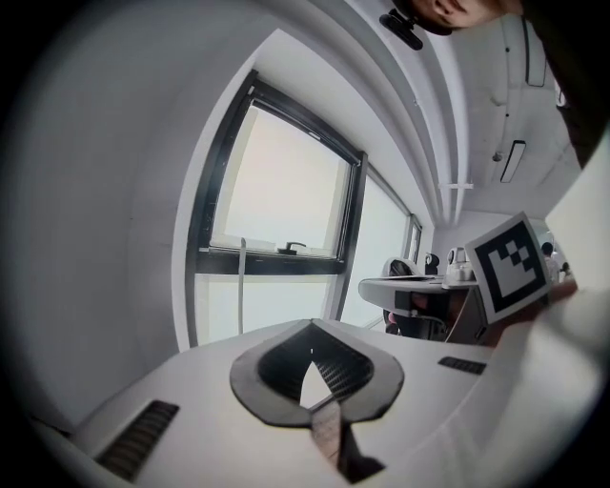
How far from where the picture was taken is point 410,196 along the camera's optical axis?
1.469 meters

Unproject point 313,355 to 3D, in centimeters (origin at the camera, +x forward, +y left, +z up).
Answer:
(9.8, -0.5, -8.6)

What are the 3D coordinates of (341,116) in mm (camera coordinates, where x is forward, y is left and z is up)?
(663, -204, 761)

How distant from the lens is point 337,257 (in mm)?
978

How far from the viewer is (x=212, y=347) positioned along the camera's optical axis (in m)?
0.062

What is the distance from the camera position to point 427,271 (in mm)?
1384

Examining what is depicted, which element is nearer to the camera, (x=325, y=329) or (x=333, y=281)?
(x=325, y=329)

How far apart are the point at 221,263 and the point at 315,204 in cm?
62.1

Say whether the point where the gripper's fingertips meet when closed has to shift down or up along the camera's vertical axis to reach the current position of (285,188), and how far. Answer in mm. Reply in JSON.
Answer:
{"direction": "up", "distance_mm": 365}

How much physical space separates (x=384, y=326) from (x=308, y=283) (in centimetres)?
154.2

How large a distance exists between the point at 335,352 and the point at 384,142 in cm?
116.3

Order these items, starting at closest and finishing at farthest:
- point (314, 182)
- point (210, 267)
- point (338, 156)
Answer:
point (210, 267), point (314, 182), point (338, 156)

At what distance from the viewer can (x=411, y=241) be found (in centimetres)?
206.9

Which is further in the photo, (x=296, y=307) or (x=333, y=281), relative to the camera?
(x=333, y=281)

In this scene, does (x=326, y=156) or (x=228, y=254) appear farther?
(x=326, y=156)

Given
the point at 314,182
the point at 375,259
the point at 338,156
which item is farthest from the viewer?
the point at 375,259

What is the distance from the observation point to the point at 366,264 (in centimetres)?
135.5

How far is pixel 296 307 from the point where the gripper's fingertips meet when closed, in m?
0.847

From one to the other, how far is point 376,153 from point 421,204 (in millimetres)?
1170

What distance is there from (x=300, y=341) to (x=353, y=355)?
1.53 inches

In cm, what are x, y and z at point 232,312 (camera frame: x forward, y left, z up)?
(62.7, 36.9, -32.7)

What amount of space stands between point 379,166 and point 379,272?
115.6cm

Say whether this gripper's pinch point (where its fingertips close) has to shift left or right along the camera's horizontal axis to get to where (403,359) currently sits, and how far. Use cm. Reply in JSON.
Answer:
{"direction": "right", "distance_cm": 3.6}

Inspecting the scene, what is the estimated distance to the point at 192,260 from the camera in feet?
1.374

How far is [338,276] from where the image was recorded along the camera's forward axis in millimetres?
1001

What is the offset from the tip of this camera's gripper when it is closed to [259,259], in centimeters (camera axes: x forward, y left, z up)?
(52.0, 22.1, -0.9)

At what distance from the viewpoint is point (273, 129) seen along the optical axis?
0.632 metres
